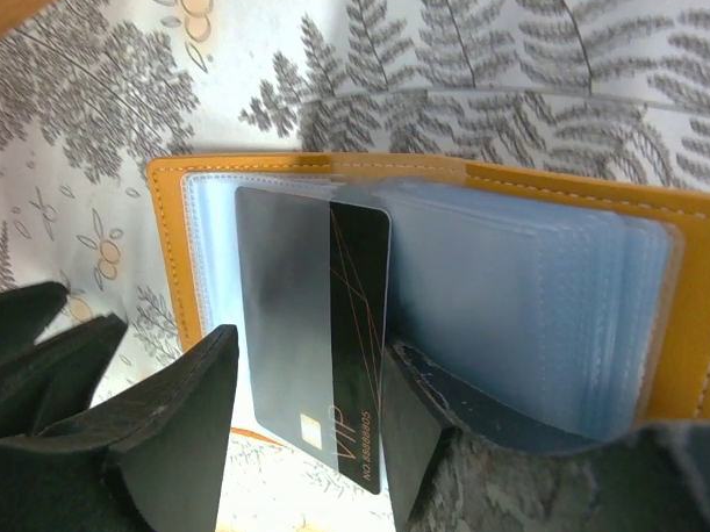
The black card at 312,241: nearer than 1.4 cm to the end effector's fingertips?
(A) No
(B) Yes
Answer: A
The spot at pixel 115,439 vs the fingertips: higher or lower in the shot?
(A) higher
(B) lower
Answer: B
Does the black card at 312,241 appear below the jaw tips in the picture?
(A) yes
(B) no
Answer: B
